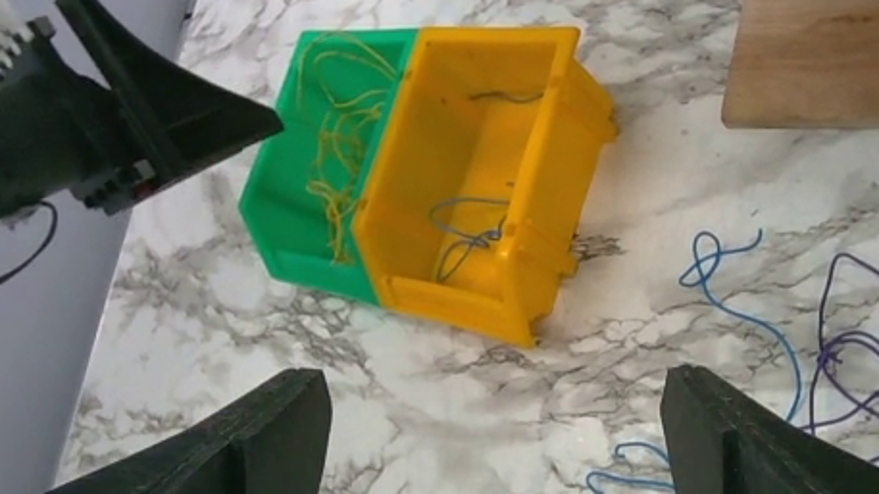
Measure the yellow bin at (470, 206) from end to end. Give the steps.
Actual size: about 18.3 cm
Endpoints: (442, 321), (527, 30)
Apparent size = sqrt((527 - 442)^2 + (321 - 30)^2) = 303 px
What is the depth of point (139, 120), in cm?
36.5
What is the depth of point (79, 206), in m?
0.772
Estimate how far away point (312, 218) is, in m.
0.580
